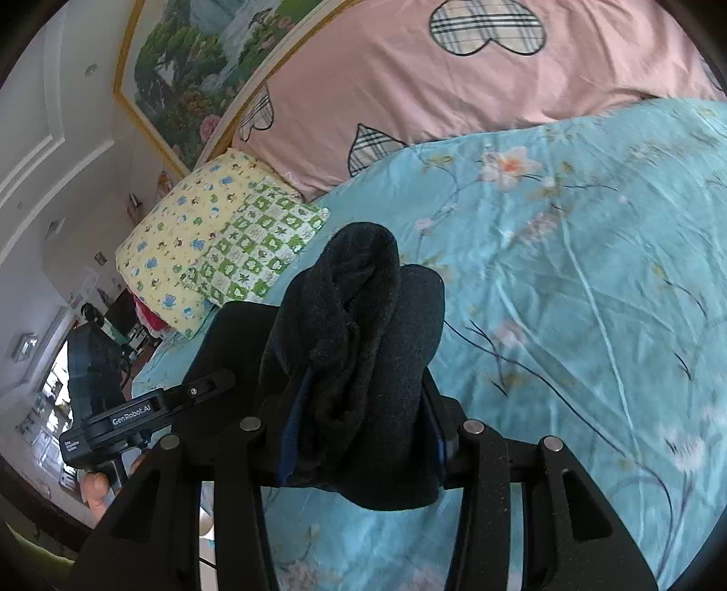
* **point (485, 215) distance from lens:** 330 mm.
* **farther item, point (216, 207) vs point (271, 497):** Point (216, 207).
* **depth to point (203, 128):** 963 mm.
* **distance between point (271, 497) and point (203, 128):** 1395 mm.
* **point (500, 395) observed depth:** 175 mm.
